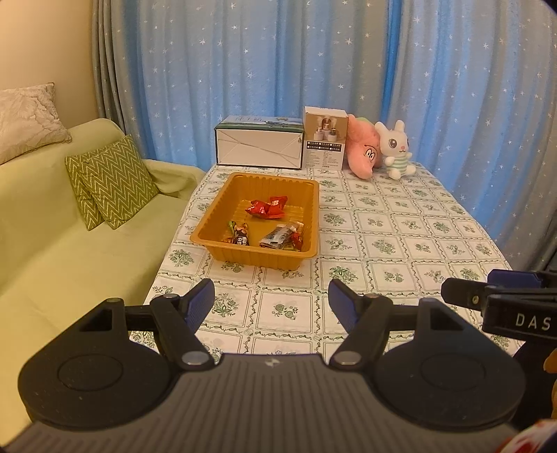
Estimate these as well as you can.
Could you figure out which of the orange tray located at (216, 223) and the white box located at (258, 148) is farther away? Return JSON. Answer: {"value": "white box"}
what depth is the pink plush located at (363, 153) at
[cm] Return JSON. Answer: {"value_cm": 77.5}
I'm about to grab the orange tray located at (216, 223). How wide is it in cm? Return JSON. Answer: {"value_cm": 21.4}
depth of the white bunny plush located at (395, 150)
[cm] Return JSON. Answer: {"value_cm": 73.6}
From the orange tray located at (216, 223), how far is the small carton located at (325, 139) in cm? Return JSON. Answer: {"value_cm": 45.9}
